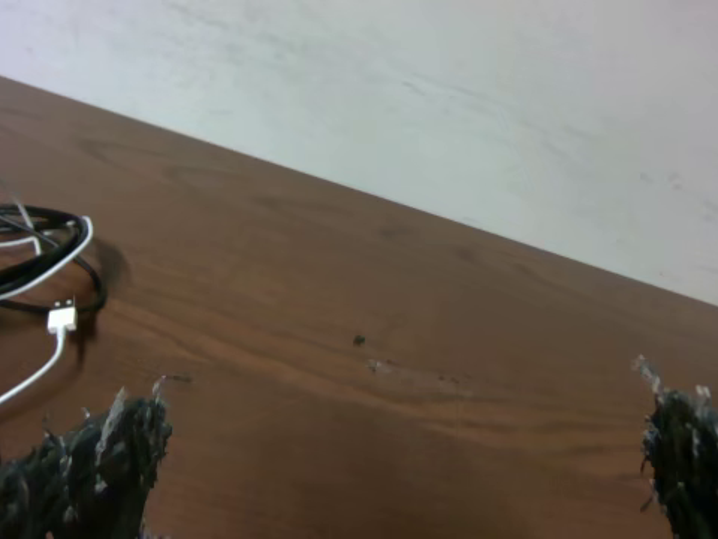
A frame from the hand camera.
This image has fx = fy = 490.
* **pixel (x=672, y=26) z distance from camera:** 0.482 m.
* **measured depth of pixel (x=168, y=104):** 0.610 m.
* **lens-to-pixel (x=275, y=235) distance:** 0.483 m.
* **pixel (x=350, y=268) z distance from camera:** 0.468 m.
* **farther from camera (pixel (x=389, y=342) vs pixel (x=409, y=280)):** Pixel (x=409, y=280).
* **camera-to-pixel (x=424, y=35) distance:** 0.526 m.
